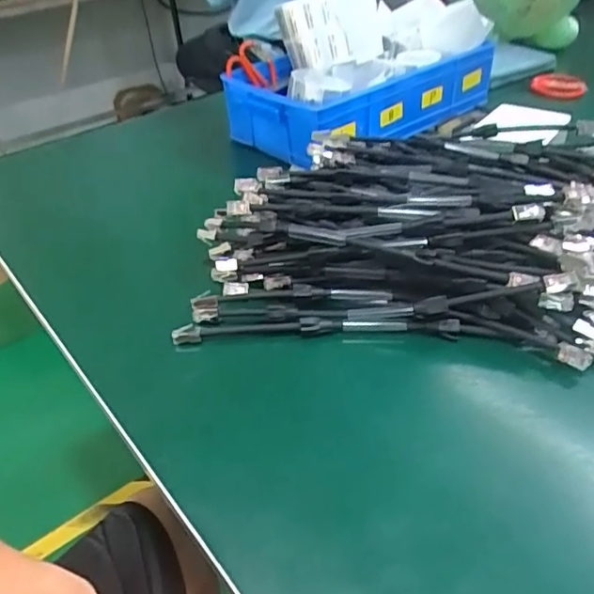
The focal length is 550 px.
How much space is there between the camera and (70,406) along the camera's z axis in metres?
1.633

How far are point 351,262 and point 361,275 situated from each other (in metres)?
0.014

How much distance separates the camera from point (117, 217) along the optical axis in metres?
1.230

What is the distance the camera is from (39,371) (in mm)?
1647

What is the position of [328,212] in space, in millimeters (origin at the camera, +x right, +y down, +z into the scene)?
(27, -73, 482)

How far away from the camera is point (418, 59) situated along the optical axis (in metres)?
0.769

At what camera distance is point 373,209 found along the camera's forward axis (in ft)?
1.559

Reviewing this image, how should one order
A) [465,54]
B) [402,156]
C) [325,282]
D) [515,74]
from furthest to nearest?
[515,74] → [465,54] → [402,156] → [325,282]

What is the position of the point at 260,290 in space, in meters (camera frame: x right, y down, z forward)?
(-0.032, -0.005, 0.493)

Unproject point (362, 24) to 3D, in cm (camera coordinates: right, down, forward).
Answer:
(9.3, -38.9, 79.1)

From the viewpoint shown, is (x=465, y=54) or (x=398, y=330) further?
(x=465, y=54)

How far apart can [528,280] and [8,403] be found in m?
1.662

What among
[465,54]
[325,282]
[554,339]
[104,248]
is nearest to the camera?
[554,339]

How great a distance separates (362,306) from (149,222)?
0.864m

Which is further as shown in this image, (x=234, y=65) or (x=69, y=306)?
(x=69, y=306)

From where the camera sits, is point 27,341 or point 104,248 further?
point 27,341

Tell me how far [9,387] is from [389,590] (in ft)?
5.407

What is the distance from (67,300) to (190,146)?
0.598m

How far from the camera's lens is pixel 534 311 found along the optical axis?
0.421 meters

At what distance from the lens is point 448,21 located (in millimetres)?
740

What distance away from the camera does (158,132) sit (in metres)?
0.990

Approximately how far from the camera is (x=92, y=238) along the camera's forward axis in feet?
4.162

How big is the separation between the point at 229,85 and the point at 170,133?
0.762 ft
